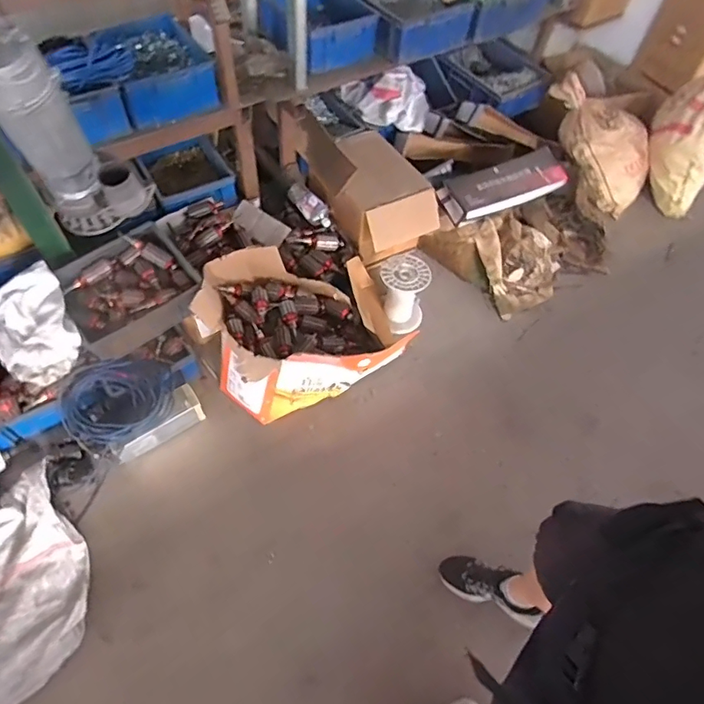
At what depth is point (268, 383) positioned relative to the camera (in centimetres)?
153.0

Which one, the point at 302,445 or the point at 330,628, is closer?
the point at 330,628

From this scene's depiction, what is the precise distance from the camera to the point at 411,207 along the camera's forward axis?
2.00 metres

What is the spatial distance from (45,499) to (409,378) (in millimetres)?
1232

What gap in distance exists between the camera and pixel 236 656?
1237 mm

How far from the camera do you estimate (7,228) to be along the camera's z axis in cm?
148.7

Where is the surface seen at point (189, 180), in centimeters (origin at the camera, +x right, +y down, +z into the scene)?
(-72.1, -74.9, 208.6)

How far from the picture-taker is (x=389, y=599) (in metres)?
1.33

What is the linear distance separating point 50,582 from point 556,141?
2729 millimetres

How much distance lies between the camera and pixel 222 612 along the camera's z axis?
1.28m

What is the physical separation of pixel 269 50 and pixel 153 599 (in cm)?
177.8

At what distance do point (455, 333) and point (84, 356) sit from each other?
1376 millimetres

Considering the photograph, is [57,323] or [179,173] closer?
[57,323]

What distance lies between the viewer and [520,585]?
47.99 inches

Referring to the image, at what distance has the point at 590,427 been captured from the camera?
6.582 ft

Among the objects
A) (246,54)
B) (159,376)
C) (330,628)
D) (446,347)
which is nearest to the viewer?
(330,628)

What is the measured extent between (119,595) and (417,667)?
0.83 metres

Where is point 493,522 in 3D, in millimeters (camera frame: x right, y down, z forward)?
(410, 502, 1405)

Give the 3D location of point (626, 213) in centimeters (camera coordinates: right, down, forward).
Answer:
(131.1, -65.9, 238.9)

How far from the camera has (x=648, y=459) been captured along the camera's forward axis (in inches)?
79.67

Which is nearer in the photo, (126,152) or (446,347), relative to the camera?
(126,152)

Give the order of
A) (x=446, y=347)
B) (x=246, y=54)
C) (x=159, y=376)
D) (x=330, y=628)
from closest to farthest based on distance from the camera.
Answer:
(x=330, y=628) → (x=159, y=376) → (x=246, y=54) → (x=446, y=347)

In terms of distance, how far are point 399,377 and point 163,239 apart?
37.01 inches
